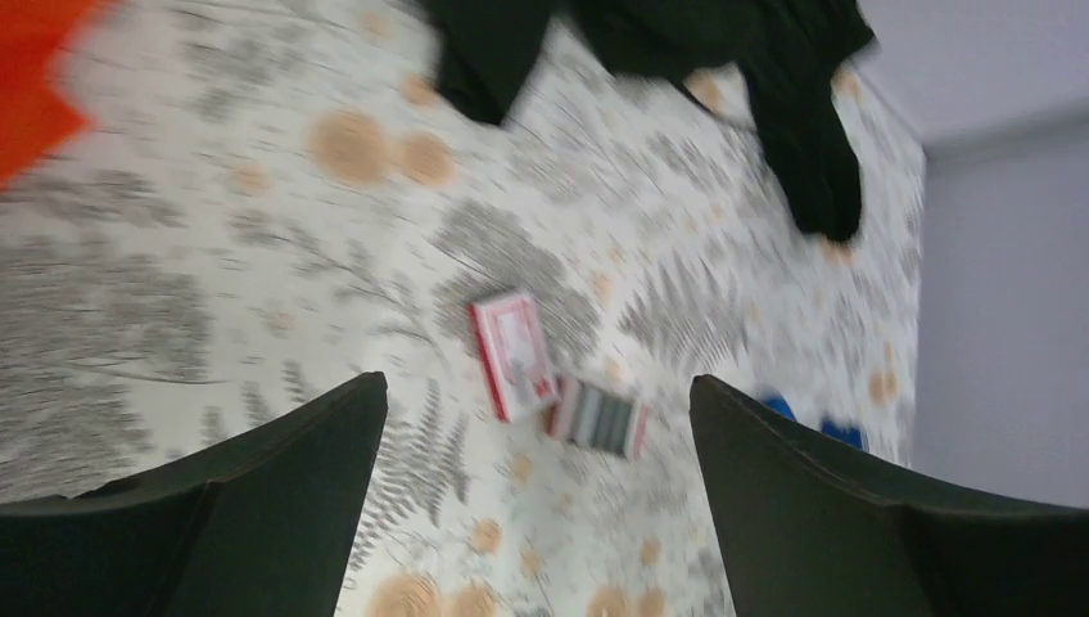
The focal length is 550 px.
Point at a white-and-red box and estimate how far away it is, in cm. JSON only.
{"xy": [519, 369], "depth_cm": 31.6}
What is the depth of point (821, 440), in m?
0.10
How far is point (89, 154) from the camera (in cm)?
21.5
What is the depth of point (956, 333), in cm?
72.5
